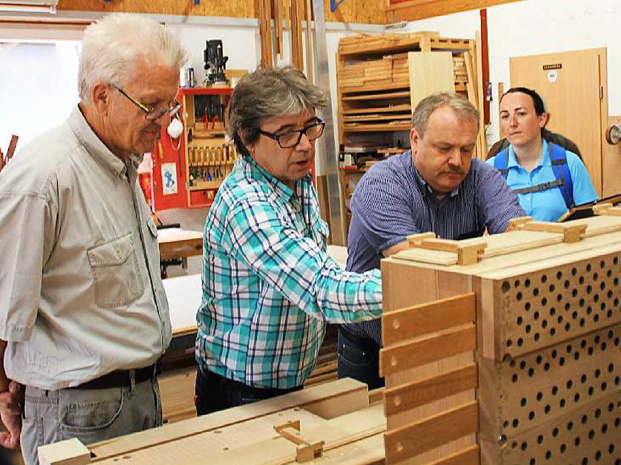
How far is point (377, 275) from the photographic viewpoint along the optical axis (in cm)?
158

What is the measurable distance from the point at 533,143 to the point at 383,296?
9.68 ft

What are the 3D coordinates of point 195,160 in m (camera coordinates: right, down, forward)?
(-1.03, -0.64, 6.79)

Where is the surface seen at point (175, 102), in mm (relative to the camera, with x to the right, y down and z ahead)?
(-345, -332, 1944)

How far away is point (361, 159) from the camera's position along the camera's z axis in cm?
778

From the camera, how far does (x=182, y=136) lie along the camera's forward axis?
673cm

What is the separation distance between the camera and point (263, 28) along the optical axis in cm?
739

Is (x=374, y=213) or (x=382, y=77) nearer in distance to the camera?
(x=374, y=213)

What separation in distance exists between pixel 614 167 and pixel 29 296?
555cm

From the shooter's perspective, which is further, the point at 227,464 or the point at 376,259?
the point at 376,259

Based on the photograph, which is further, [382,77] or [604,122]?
[382,77]

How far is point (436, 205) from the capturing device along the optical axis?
2.24 meters

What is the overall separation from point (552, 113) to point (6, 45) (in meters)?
4.71

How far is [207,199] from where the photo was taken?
6.84m

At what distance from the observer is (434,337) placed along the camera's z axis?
118 cm

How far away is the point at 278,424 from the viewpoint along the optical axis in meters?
1.68

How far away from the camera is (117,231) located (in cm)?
179

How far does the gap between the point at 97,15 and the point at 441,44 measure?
125 inches

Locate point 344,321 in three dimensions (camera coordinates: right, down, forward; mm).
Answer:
(71, 186, 1598)

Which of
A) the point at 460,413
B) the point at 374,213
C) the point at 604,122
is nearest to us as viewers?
the point at 460,413

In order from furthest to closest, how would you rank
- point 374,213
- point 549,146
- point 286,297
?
point 549,146 > point 374,213 > point 286,297

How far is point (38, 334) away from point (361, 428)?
0.75 meters

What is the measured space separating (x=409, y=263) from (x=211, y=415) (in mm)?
696
